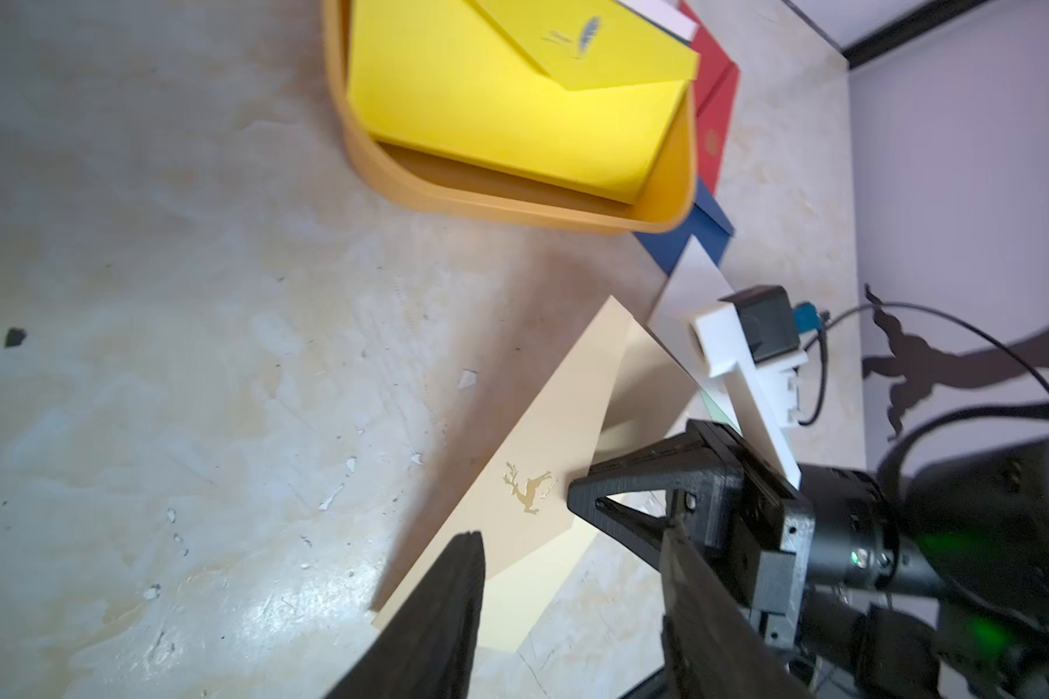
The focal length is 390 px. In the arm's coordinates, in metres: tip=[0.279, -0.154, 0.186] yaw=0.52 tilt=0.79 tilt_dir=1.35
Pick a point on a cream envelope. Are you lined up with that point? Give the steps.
Cream envelope: at (545, 477)
Spot straight below the gripper: (401, 444)
Gap right in the image ≈ 0.062 m
Gap up in the image ≈ -0.014 m
Image right, in the arm's axes = (cos(yaw), sin(yaw)) = (cos(0.52), sin(0.52)) = (0.868, 0.497)
Image up, in the arm's axes = (-sin(yaw), cos(yaw)) = (-0.497, 0.868)
Move = gap right × image right + gap up × image up = 0.062 × (0.868, 0.497) + (-0.014) × (-0.497, 0.868) = (0.061, 0.019) m
Goal = tip + move = (0.279, -0.154) + (0.061, 0.019) = (0.340, -0.135) m
Length of the move = √(0.061² + 0.019²) = 0.064 m
Lined up (within 0.02 m)? 0.064 ≥ 0.02, so no
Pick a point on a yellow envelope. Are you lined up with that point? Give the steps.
Yellow envelope: at (514, 103)
Spot straight below the gripper: (401, 444)
Gap right in the image ≈ 0.048 m
Gap up in the image ≈ 0.194 m
Image right, in the arm's axes = (cos(yaw), sin(yaw)) = (cos(0.52), sin(0.52)) = (0.868, 0.497)
Image up, in the arm's axes = (-sin(yaw), cos(yaw)) = (-0.497, 0.868)
Move = gap right × image right + gap up × image up = 0.048 × (0.868, 0.497) + 0.194 × (-0.497, 0.868) = (-0.055, 0.192) m
Goal = tip + move = (0.279, -0.154) + (-0.055, 0.192) = (0.224, 0.038) m
Length of the move = √((-0.055)² + 0.192²) = 0.200 m
Lined up (within 0.02 m)? 0.200 ≥ 0.02, so no
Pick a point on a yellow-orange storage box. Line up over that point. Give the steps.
Yellow-orange storage box: at (485, 204)
Spot straight below the gripper: (401, 444)
Gap right in the image ≈ 0.022 m
Gap up in the image ≈ 0.122 m
Image right, in the arm's axes = (cos(yaw), sin(yaw)) = (cos(0.52), sin(0.52)) = (0.868, 0.497)
Image up, in the arm's axes = (-sin(yaw), cos(yaw)) = (-0.497, 0.868)
Move = gap right × image right + gap up × image up = 0.022 × (0.868, 0.497) + 0.122 × (-0.497, 0.868) = (-0.042, 0.117) m
Goal = tip + move = (0.279, -0.154) + (-0.042, 0.117) = (0.237, -0.037) m
Length of the move = √((-0.042)² + 0.117²) = 0.124 m
Already lined up (within 0.02 m)? 0.124 ≥ 0.02, so no
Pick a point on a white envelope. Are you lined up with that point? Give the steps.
White envelope: at (683, 289)
Spot straight below the gripper: (401, 444)
Gap right in the image ≈ 0.261 m
Gap up in the image ≈ 0.116 m
Image right, in the arm's axes = (cos(yaw), sin(yaw)) = (cos(0.52), sin(0.52)) = (0.868, 0.497)
Image up, in the arm's axes = (-sin(yaw), cos(yaw)) = (-0.497, 0.868)
Move = gap right × image right + gap up × image up = 0.261 × (0.868, 0.497) + 0.116 × (-0.497, 0.868) = (0.169, 0.230) m
Goal = tip + move = (0.279, -0.154) + (0.169, 0.230) = (0.448, 0.076) m
Length of the move = √(0.169² + 0.230²) = 0.285 m
Lined up (within 0.02 m)? 0.285 ≥ 0.02, so no
